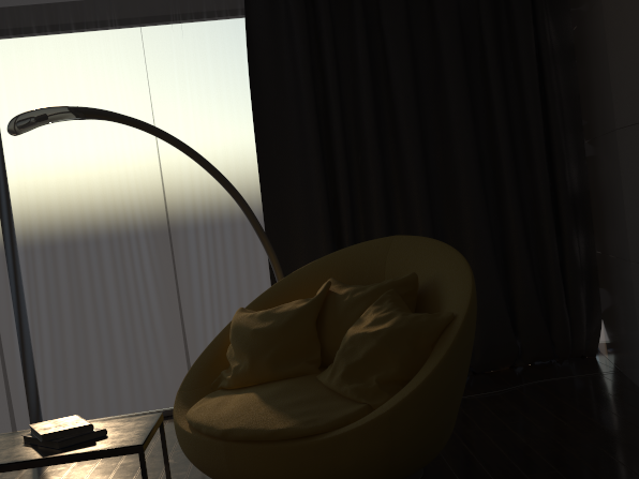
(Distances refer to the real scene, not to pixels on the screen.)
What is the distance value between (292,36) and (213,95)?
2.17 feet

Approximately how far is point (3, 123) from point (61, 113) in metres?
1.62

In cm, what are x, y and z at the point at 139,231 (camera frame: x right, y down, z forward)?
(-111, -4, 587)

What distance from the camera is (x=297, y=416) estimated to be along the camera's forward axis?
11.7 ft

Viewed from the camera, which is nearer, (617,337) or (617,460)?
(617,460)

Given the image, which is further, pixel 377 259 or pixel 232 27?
pixel 232 27

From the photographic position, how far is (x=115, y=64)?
588 centimetres

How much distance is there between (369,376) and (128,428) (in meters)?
1.05

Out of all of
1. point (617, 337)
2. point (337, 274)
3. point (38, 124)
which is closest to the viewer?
point (38, 124)

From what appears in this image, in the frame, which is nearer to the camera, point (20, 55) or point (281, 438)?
point (281, 438)

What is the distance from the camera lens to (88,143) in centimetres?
583

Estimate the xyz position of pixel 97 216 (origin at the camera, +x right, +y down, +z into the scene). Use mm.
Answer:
(-1358, -136, 5826)

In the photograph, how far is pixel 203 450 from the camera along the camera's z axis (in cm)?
379

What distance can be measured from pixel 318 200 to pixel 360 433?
247 centimetres

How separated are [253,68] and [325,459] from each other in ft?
9.55

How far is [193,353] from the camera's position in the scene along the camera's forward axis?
5.96 metres

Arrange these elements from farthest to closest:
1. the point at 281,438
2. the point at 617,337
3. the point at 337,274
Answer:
the point at 617,337, the point at 337,274, the point at 281,438

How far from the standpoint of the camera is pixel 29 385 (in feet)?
19.0

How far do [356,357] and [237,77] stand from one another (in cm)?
282

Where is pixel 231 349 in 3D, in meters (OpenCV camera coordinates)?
(-0.41, 0.51, 4.35)

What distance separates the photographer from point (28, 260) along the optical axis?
5836 millimetres

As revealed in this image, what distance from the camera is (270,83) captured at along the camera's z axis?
567 cm

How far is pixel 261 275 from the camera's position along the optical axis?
5.99 metres
